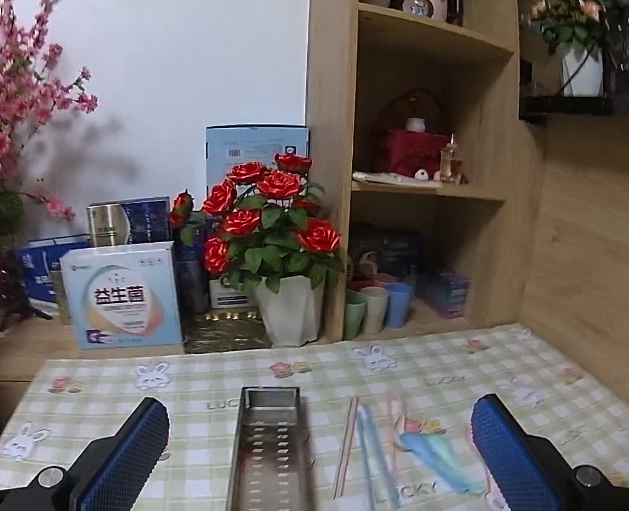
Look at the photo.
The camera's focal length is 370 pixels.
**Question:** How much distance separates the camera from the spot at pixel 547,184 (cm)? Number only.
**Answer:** 82.5

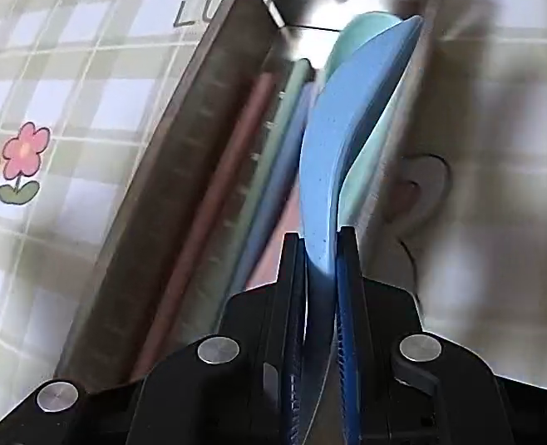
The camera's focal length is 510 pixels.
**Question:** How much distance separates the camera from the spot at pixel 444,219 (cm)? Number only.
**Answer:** 18.8

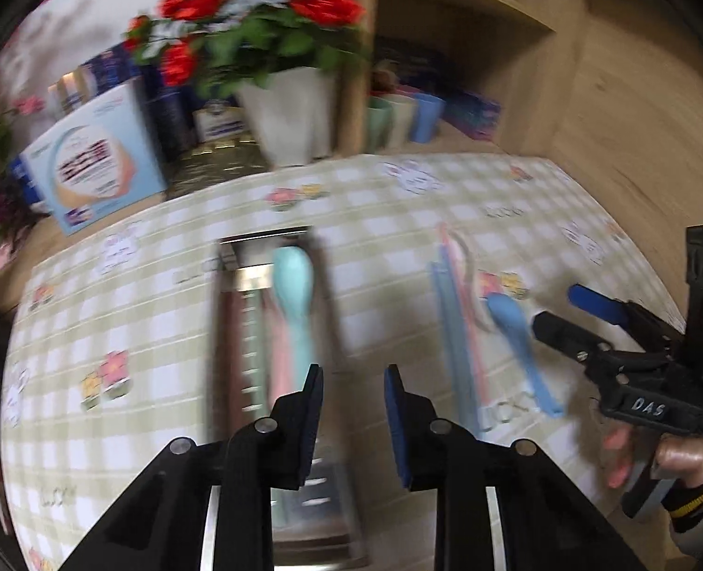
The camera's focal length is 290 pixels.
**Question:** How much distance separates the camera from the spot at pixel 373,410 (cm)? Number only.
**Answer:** 21.2

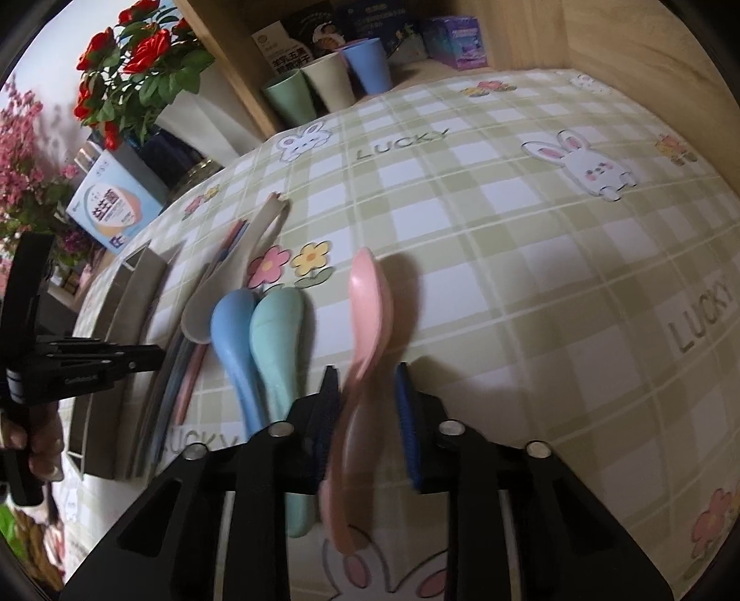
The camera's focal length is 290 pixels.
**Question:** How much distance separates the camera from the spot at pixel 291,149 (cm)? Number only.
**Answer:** 32.3

